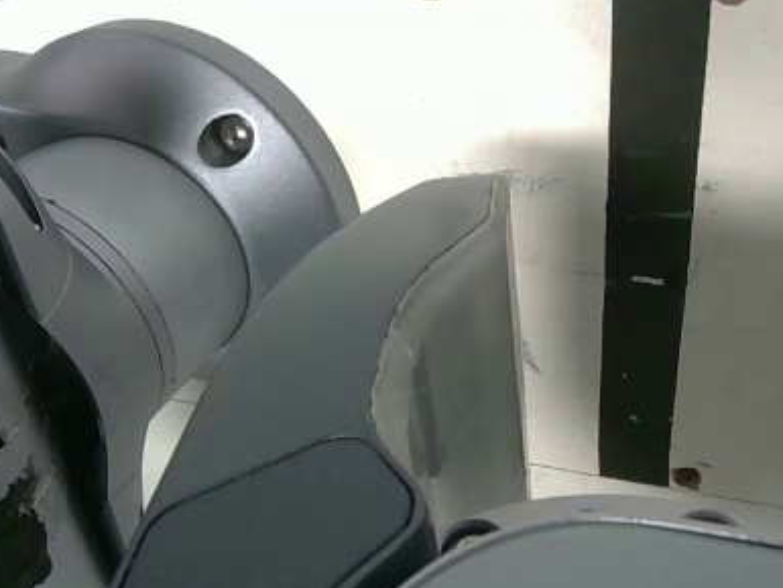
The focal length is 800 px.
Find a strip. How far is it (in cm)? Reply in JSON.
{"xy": [651, 196], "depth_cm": 18.3}
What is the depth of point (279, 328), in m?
0.089
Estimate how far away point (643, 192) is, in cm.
18.3
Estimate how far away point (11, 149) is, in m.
0.188
